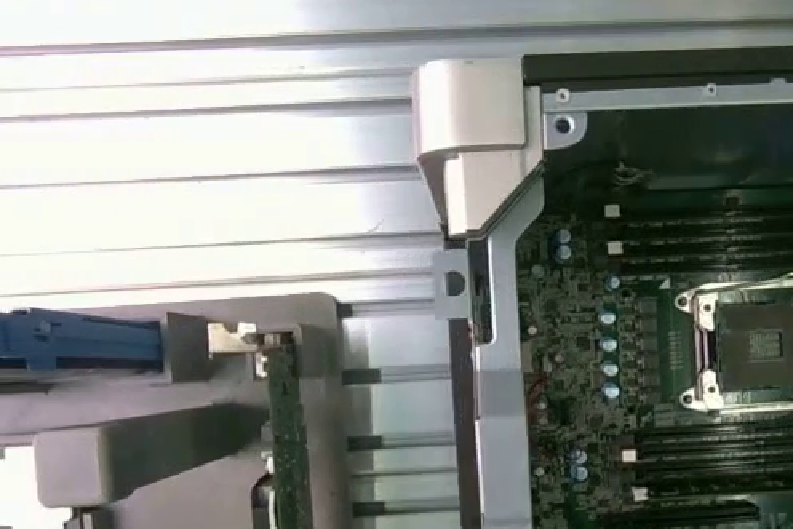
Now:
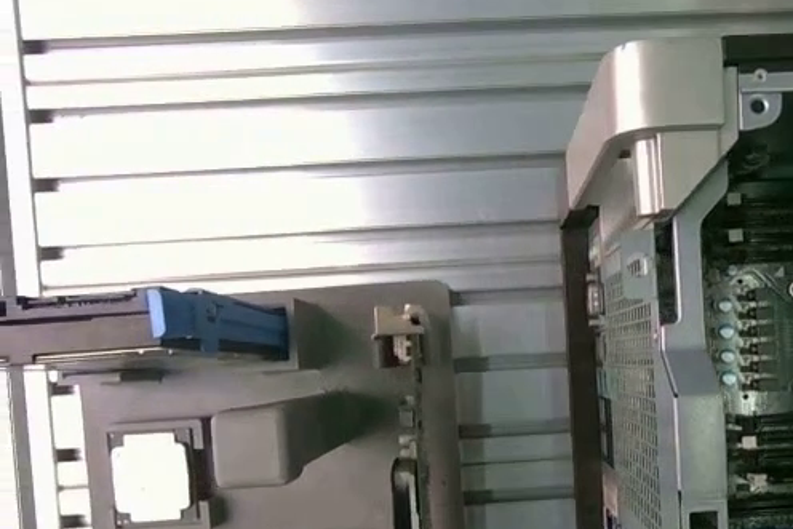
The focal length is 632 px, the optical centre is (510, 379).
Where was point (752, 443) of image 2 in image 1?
[632, 457]
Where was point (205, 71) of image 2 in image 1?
[91, 81]
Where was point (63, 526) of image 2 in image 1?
out of view
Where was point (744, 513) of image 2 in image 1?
[629, 526]
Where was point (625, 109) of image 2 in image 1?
[428, 129]
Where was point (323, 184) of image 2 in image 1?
[211, 196]
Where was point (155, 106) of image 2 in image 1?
[41, 116]
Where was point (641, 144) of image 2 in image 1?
[449, 164]
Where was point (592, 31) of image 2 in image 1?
[480, 41]
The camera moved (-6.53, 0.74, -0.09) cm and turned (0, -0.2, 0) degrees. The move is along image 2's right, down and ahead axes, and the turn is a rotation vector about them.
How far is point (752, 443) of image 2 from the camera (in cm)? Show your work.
Same point in image 1: (632, 457)
Lens distortion: small
With the camera's turn undone = (632, 457) rotated by (0, 0.2, 0) degrees = (634, 457)
Disparity in x = 634 − 752 = -118 px
Pixels from centre = 634 − 510 = 124 px
Depth = (focal length × move right − pixels from centre × move ahead) ÷ disparity = (632 × (-6.53) − 124 × (-0.09)) ÷ (-118) = (-4126.96 − (-11.16)) ÷ (-118) = -4115.8 ÷ (-118) = 34.9 cm
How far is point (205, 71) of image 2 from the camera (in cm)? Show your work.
Same point in image 1: (91, 81)
Lens distortion: small
With the camera's turn undone = (91, 81) rotated by (0, 0.2, 0) degrees = (94, 82)
Disparity in x = 94 − 205 = -111 px
Pixels from centre = 94 − 510 = -416 px
Depth = (focal length × move right − pixels from centre × move ahead) ÷ disparity = (632 × (-6.53) − (-416) × (-0.09)) ÷ (-111) = (-4126.96 − 37.44) ÷ (-111) = -4164.4 ÷ (-111) = 37.5 cm
